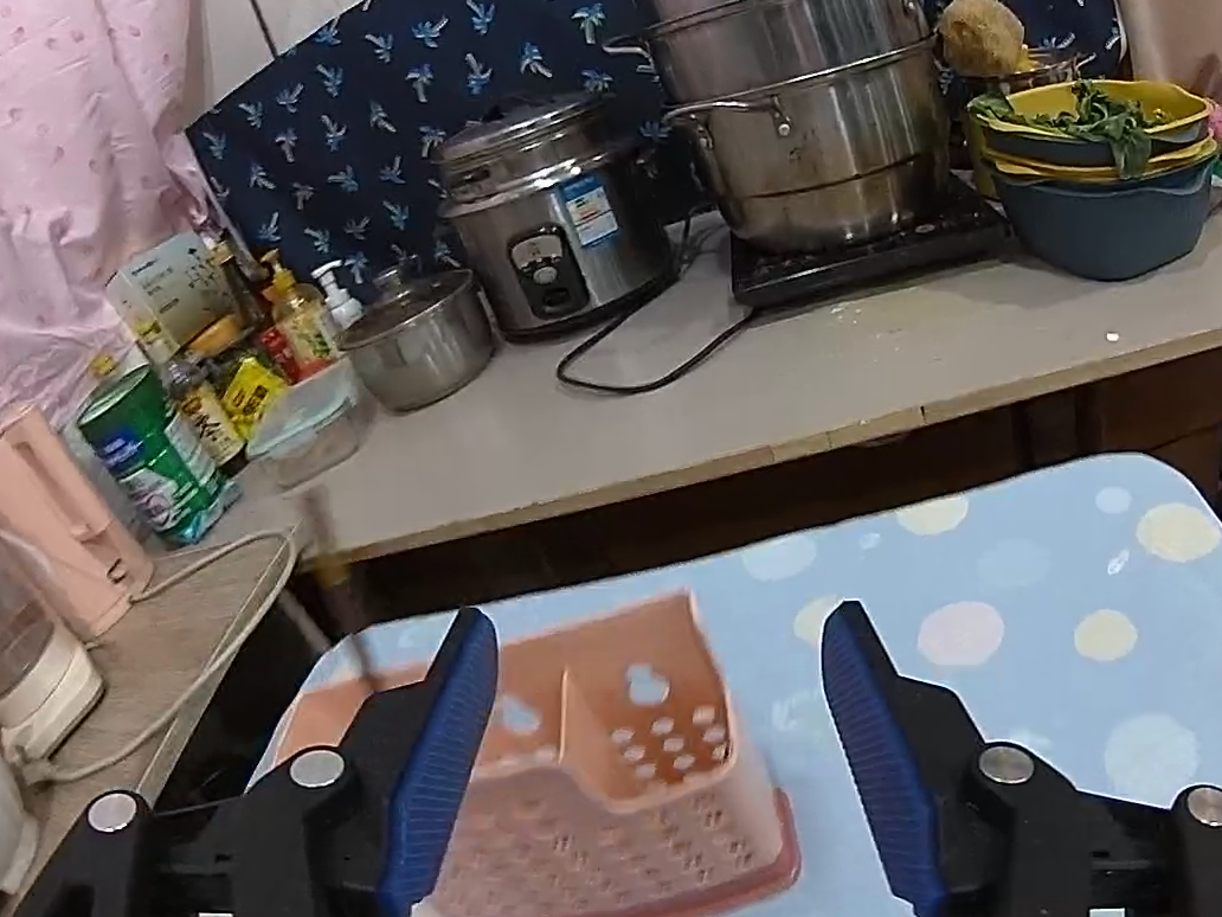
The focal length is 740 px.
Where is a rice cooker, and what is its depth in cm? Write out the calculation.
Pixel: (559, 232)
Edges: (462, 242), (637, 185)
Apparent size = sqrt((637 - 462)^2 + (242 - 185)^2) = 184 px
True size: about 21.2 cm
Depth = focal length * true size / apparent size = 740 * 21.2 / 184 = 85.3 cm
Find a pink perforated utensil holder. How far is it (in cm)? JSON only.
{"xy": [618, 805], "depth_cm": 24.3}
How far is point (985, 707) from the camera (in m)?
0.325
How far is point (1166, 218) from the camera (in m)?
0.500
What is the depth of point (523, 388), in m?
0.783
